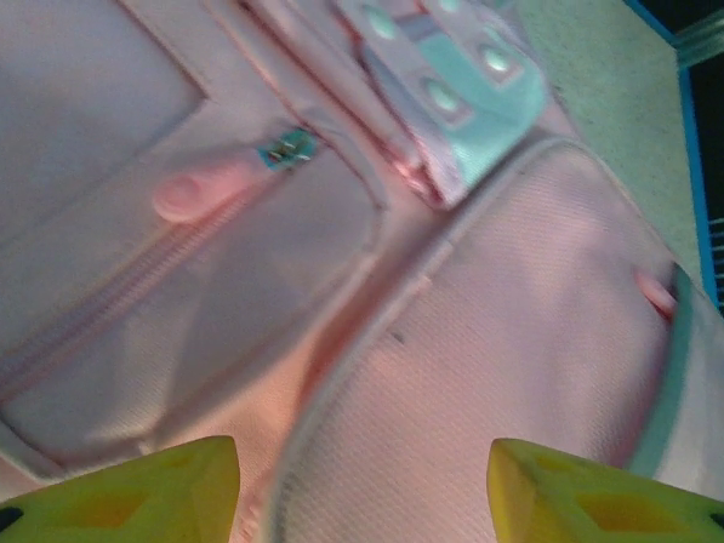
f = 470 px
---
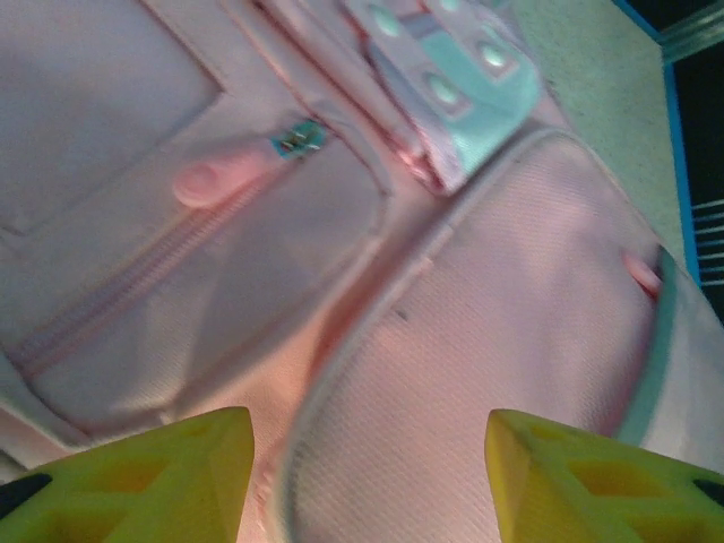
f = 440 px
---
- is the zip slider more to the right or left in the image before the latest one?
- left
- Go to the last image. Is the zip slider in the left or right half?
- left
